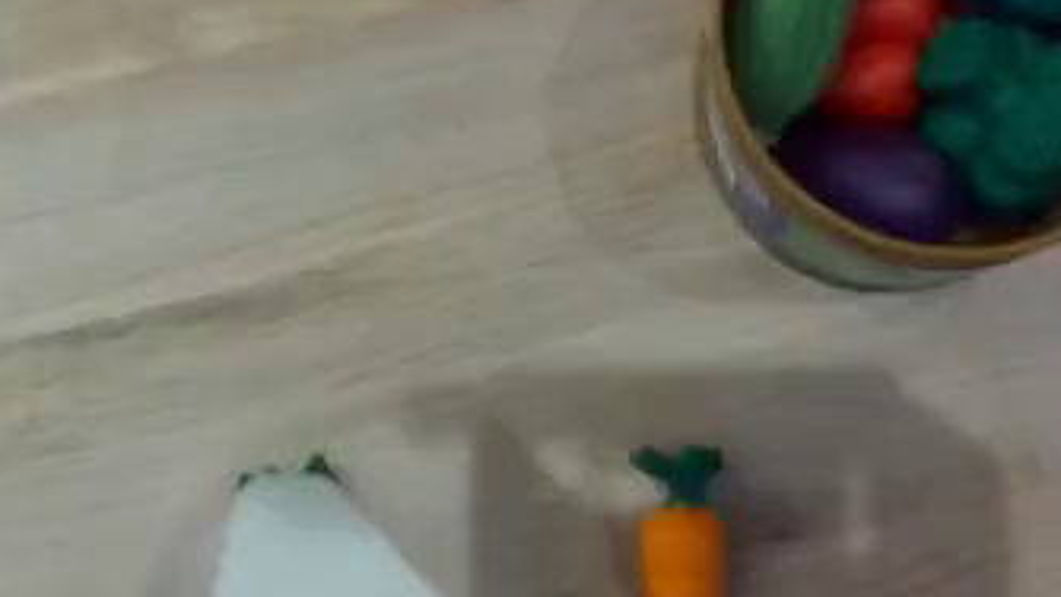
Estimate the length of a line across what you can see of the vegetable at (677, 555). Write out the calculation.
Real size ≈ 2.9 cm
Opposite edges: (639, 557), (721, 554)
Size in the image = √((721 - 639)² + (557 - 554)²) = 82 px
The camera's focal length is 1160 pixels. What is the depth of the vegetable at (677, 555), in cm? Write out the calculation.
Depth = focal length × real size / size in the image = 1160 × 2.9 / 82 = 41.0 cm
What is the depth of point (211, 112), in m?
0.47
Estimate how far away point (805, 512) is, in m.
0.43
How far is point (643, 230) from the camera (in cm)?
45.4
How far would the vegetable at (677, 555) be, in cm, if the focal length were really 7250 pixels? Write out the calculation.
Depth = focal length × real size / size in the image = 7250 × 2.9 / 82 = 256.4 cm
